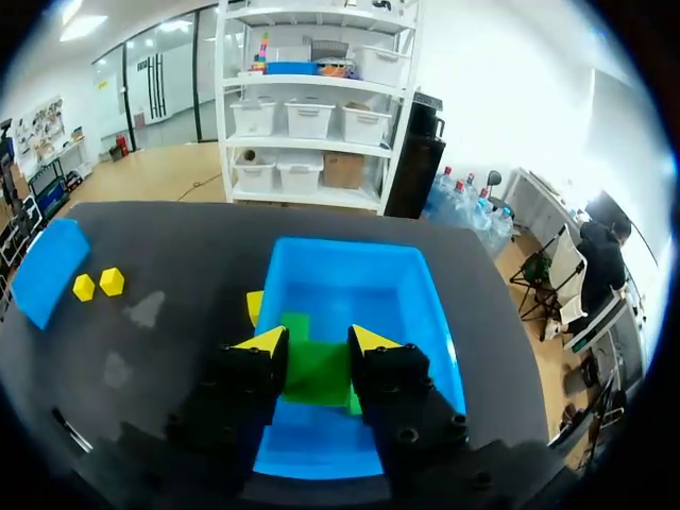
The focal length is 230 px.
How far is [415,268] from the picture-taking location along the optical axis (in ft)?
0.808

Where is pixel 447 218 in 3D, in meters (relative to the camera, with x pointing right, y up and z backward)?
(0.854, 0.208, -1.409)

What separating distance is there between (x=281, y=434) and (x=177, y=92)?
3811 mm

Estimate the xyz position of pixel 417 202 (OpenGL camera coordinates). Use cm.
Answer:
(71.2, 35.7, -164.3)

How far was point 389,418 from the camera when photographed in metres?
0.052

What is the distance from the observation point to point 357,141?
4.216 ft

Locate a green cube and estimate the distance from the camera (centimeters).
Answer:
[317, 375], 9.6 centimeters

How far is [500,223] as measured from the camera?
1168 millimetres

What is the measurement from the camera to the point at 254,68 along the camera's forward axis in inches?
38.74

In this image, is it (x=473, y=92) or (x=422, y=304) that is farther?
(x=473, y=92)

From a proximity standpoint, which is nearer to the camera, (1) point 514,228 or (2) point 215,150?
(1) point 514,228

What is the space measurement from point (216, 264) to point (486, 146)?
2165mm

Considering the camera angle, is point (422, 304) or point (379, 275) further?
point (379, 275)

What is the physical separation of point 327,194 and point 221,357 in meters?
1.565

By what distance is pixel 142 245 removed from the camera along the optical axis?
0.302 m

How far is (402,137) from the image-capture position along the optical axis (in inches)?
47.79

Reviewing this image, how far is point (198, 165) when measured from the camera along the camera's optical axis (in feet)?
7.107

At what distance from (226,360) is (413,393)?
0.069 metres
